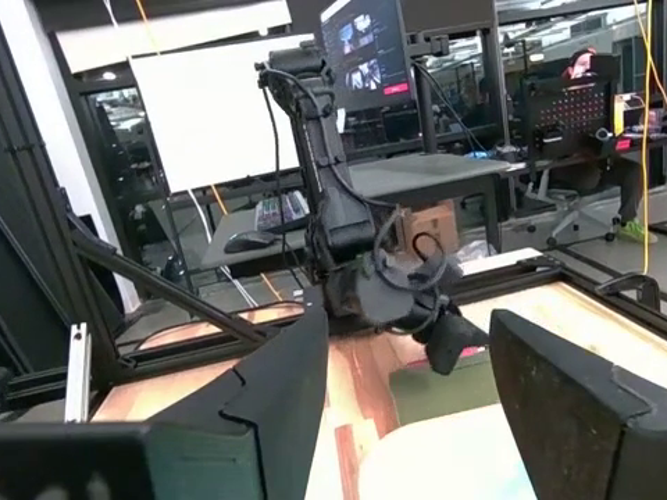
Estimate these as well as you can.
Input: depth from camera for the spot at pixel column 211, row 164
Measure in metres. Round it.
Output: Roughly 3.0 meters from the viewpoint.
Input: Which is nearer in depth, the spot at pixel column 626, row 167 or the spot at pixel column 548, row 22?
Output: The spot at pixel column 626, row 167, I think.
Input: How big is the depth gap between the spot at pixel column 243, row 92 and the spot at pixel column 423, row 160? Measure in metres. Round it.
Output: Something like 1.5 meters.
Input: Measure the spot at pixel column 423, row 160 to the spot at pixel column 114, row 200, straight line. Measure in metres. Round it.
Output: Roughly 2.8 meters in a straight line.
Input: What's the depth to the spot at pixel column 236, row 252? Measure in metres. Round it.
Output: Looks like 1.0 meters.
